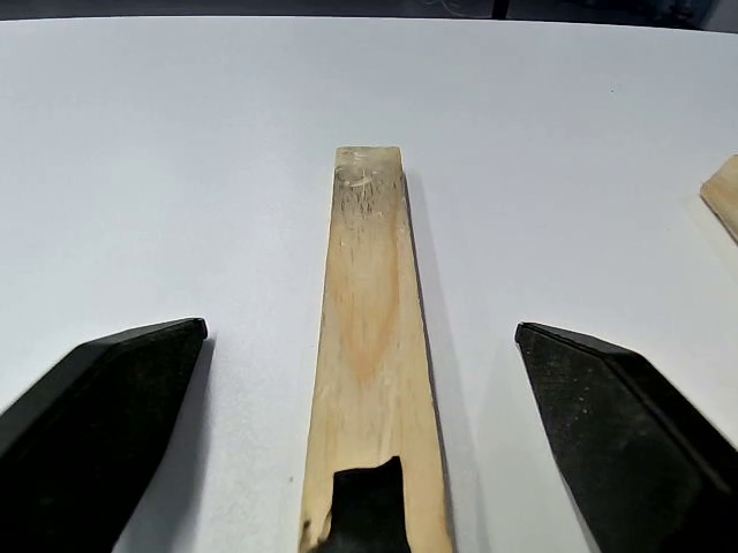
**Question:** What distance separates the short crossbar at 371,334 from the camera? [millimetres] Answer in JSON.
**Answer:** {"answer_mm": 82}

**Question:** Is the camera more than 72 mm away from pixel 209,262? Answer in JSON.
**Answer:** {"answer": true}

**Question:** If you measured straight from pixel 209,262 to the short crossbar at 371,334 with a ruler, what would you get? [millimetres] Answer in JSON.
**Answer:** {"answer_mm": 70}

